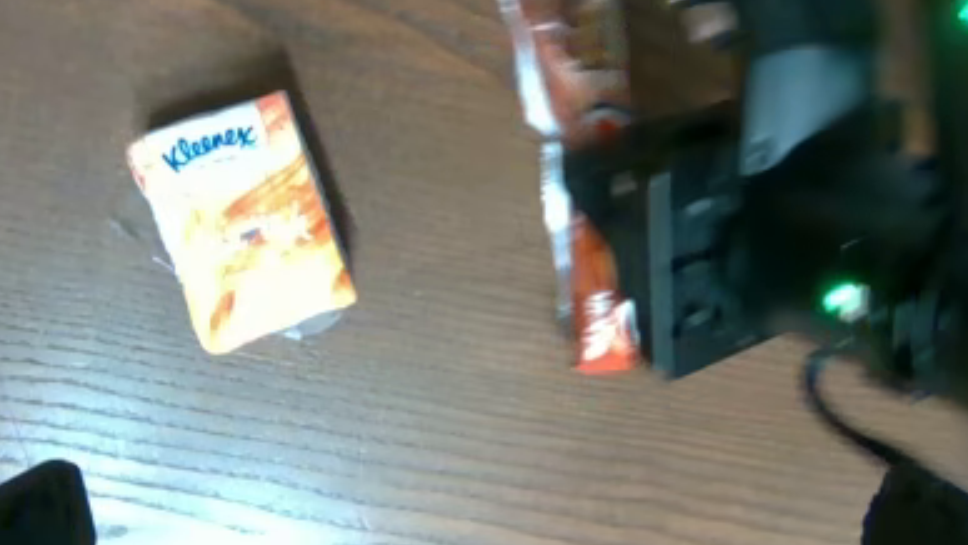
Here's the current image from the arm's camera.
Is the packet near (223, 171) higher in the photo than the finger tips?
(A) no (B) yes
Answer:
B
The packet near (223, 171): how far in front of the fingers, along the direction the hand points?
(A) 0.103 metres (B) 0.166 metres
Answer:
B
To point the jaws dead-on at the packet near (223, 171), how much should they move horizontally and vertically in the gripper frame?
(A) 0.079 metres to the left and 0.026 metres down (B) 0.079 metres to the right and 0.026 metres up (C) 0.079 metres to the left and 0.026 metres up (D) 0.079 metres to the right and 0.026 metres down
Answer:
A
